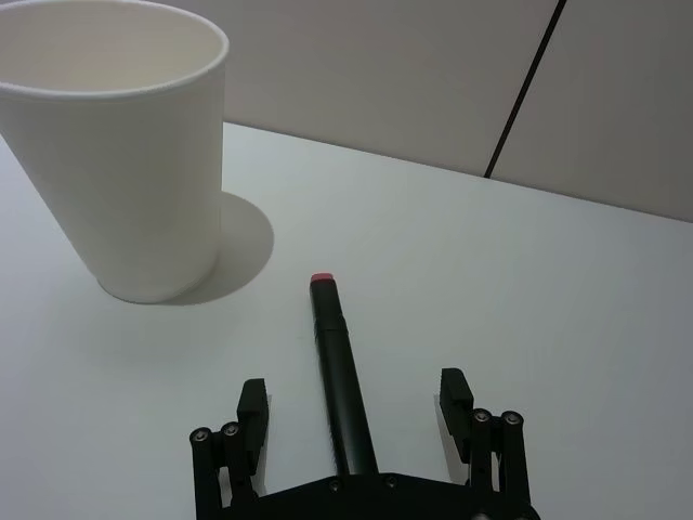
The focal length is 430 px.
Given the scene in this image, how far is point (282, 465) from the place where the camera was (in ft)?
0.58

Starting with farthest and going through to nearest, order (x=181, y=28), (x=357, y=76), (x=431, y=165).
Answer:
1. (x=431, y=165)
2. (x=357, y=76)
3. (x=181, y=28)

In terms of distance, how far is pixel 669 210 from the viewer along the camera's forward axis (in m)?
0.32

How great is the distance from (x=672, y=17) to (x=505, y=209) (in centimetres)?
13.8

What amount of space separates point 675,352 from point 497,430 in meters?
0.16

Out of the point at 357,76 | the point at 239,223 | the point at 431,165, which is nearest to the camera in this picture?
the point at 239,223

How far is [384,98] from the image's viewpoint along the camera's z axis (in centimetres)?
30.8

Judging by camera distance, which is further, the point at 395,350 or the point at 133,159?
the point at 395,350

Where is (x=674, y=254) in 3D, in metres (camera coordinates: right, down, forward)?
(0.225, -0.004, 0.287)

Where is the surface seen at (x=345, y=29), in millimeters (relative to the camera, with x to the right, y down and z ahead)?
(1, -153, 280)

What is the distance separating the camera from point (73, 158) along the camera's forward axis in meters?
0.14

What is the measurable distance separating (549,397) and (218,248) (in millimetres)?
187

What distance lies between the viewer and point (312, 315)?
0.23m

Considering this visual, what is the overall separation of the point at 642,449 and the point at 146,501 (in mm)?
220

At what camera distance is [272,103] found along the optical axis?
331mm

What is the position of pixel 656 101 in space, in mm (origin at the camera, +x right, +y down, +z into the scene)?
(200, -102, 270)

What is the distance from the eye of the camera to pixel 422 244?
0.27 meters

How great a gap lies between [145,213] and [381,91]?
20.1cm

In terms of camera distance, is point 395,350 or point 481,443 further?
point 395,350

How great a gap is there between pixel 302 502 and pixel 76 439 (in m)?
0.12

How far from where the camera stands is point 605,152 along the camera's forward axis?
300 millimetres

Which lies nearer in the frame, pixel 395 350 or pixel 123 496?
pixel 123 496

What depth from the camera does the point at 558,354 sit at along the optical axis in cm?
22.7
